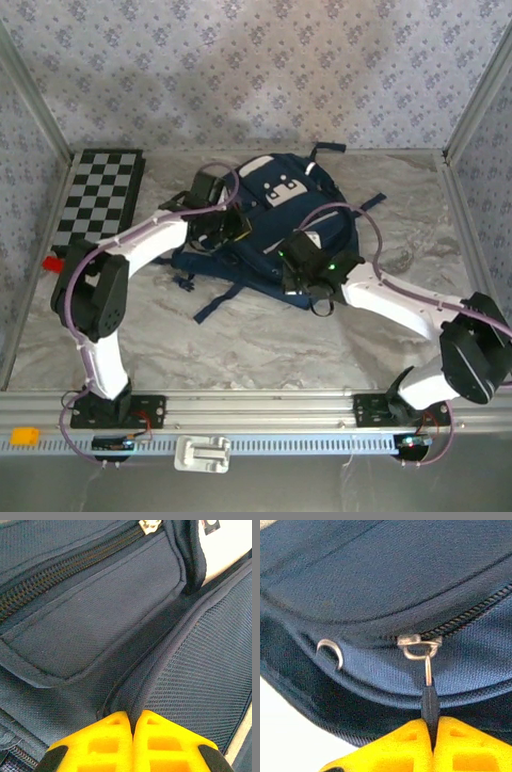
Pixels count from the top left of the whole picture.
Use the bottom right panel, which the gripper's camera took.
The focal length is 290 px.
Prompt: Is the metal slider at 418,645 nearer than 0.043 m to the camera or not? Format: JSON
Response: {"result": false}

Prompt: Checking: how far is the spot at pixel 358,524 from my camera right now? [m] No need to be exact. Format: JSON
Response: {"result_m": 0.10}

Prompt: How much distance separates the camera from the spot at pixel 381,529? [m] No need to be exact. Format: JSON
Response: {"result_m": 0.10}

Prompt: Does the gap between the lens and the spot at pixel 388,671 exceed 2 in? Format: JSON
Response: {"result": true}

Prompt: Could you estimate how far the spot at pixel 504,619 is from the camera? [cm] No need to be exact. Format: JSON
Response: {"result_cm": 9}

